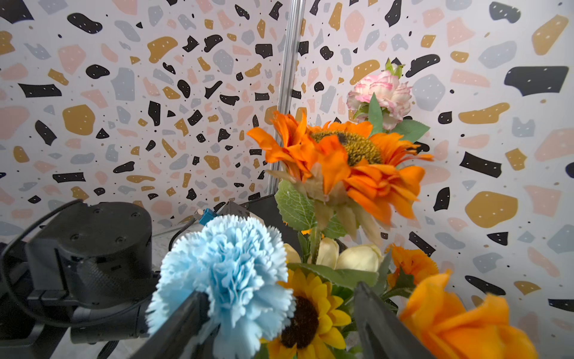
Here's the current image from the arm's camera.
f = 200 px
left or right of the gripper, the yellow sunflower located at (x=320, y=332)? Right.
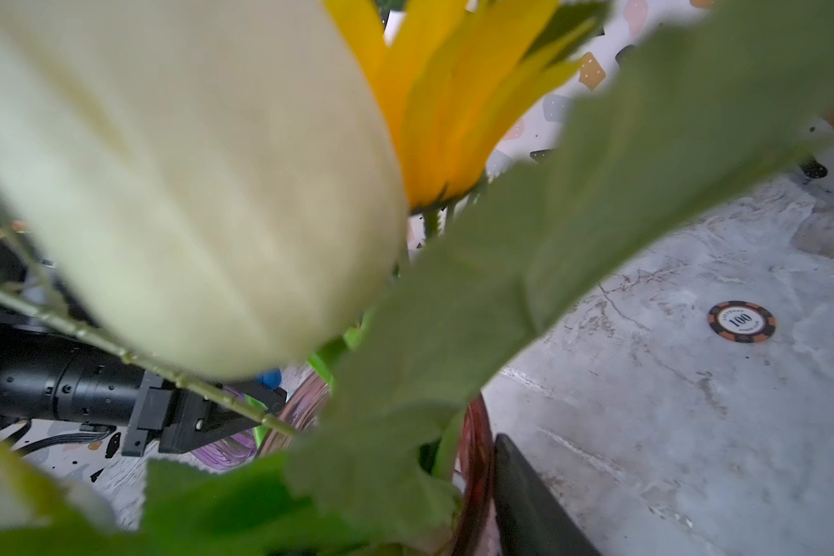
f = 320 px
left or right of the gripper, the poker chip located at (x=742, y=322)? Right.
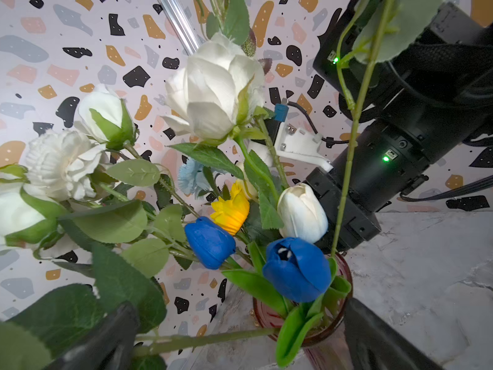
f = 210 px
left or right of the gripper, the blue tulip bud located at (x=213, y=245)? Left.
